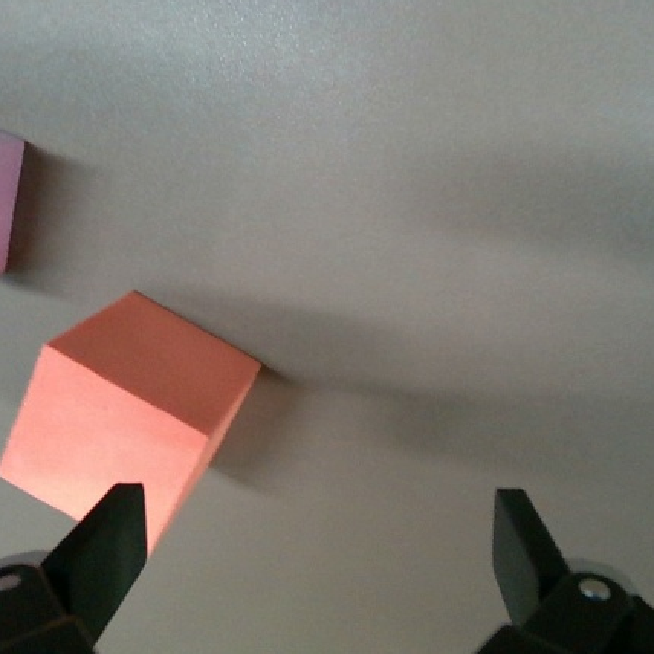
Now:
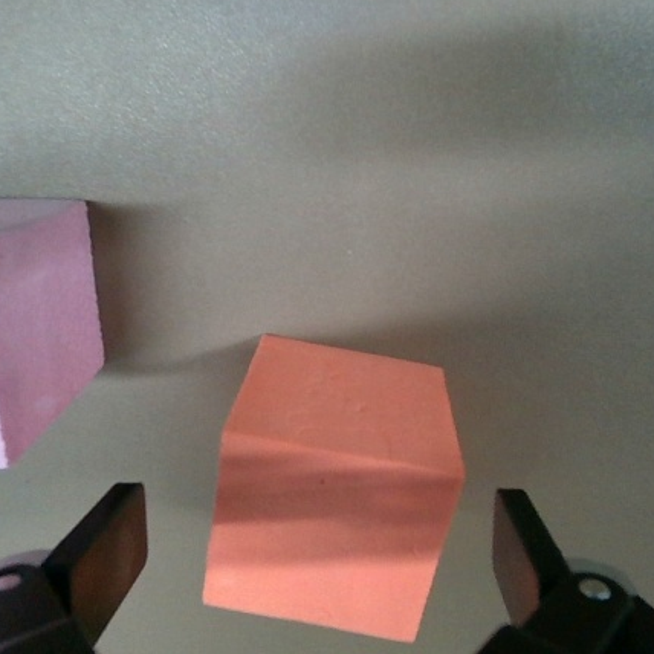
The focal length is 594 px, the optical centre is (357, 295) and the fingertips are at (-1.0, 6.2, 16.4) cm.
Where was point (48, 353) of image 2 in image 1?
out of view
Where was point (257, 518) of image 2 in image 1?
[52, 421]
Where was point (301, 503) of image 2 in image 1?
[87, 420]
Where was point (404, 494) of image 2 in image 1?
[163, 438]
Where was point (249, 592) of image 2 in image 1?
[32, 476]
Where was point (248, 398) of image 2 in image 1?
[81, 329]
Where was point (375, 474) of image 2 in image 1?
[145, 415]
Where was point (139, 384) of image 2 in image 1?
[25, 295]
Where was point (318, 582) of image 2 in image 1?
[85, 486]
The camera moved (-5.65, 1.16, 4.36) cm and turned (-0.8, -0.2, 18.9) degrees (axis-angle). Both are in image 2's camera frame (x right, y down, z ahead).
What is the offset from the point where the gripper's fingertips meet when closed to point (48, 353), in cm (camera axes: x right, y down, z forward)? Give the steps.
In image 1: out of view, so can't triangulate
Depth by eye ~ 17.0 cm
Right of the camera = (x - centre x) * depth / focal length = (48 - 357) * 17.0 / 594 = -8.8 cm
Down from the camera = (y - centre y) * depth / focal length = (353 - 295) * 17.0 / 594 = 1.7 cm
From the fingertips = (right, down, depth) - fingertips = (-8.8, 1.7, 17.0) - (-1.0, 6.2, 16.4) = (-7.8, -4.5, 0.6) cm
Between the fingers? no
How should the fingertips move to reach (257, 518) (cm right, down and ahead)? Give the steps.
In image 1: (52, 421)
Lens distortion: small
With the camera's turn undone = (52, 421) rotated by (0.8, 0.2, -18.9) degrees = (111, 503)
Disparity in x = 111 - 257 = -146 px
Pixels from centre = 111 - 357 = -246 px
Depth = (focal length * move right - pixels from centre * move ahead) / disparity = (594 * (-5.65) - (-246) * 4.36) / (-146) = (-3356.1 - (-1072.56)) / (-146) = -2283.54 / (-146) = 15.6 cm
Right of the camera = (x - centre x) * depth / focal length = (257 - 357) * 15.6 / 594 = -2.6 cm
Down from the camera = (y - centre y) * depth / focal length = (518 - 295) * 15.6 / 594 = 5.9 cm
From the fingertips = (right, down, depth) - fingertips = (-2.6, 5.9, 15.6) - (-1.0, 6.2, 16.4) = (-1.6, -0.3, -0.8) cm
Between the fingers? yes
